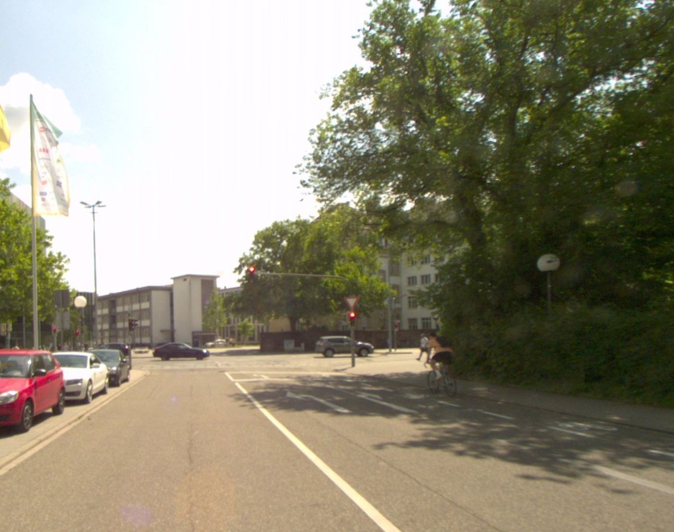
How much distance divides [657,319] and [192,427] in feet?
33.7

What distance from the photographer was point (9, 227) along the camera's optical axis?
25.5 m

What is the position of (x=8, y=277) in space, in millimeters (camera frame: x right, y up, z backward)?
(-16883, -259, -23749)

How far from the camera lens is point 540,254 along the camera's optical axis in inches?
788

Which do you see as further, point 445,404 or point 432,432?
point 445,404

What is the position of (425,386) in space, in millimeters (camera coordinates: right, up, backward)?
(2832, -4204, -19089)

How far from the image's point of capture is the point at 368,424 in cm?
1035

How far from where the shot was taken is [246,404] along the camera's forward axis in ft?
42.9

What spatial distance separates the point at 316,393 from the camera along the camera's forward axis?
53.1 feet

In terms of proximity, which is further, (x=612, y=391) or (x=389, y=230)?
(x=389, y=230)

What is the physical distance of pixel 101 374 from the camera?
46.1ft

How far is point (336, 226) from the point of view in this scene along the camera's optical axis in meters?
24.1

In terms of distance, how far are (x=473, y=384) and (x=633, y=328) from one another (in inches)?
242

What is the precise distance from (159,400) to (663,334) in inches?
465

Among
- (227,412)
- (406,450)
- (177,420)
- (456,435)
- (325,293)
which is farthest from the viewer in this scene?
(325,293)

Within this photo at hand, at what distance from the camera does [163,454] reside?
7162 millimetres

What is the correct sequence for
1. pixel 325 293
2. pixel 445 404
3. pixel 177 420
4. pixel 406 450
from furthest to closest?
pixel 325 293, pixel 445 404, pixel 177 420, pixel 406 450

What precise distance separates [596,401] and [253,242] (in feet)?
179

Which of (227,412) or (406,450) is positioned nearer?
(406,450)

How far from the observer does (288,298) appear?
59092 mm

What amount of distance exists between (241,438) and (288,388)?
892 cm

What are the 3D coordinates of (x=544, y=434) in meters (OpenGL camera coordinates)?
(3.38, -2.96, -9.91)

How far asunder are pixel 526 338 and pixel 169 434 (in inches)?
460
